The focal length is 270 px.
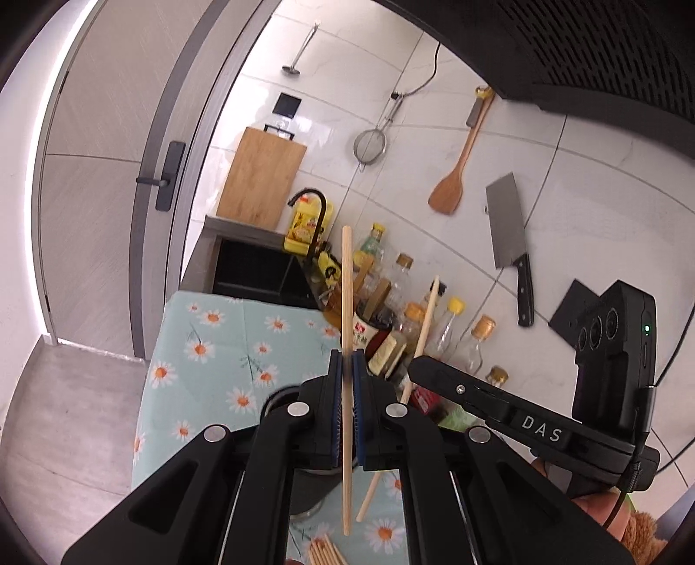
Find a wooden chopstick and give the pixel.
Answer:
[346,304]

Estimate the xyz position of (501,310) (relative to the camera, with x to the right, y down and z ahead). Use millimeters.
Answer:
(276, 34, 434)

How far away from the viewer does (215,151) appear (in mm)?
810

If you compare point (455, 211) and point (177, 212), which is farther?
point (177, 212)

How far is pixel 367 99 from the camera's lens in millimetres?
877

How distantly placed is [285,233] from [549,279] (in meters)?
0.96

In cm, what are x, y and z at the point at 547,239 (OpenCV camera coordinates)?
(34.1, -8.9, 36.3)

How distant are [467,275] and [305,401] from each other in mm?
504

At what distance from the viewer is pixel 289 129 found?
2.820ft

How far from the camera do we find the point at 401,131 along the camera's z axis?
79.7 cm

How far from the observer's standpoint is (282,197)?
0.98 meters

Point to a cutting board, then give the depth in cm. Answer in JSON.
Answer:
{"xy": [260, 178], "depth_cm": 90.8}

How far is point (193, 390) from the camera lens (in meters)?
0.35

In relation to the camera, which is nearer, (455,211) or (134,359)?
(455,211)

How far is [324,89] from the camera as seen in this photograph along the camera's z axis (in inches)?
31.81

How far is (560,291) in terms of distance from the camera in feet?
1.10

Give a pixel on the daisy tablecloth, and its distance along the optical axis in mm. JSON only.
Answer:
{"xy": [226, 339], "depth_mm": 488}

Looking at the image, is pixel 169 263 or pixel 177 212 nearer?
pixel 177 212

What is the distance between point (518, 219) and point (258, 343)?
0.56 m

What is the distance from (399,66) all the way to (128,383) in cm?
199.8
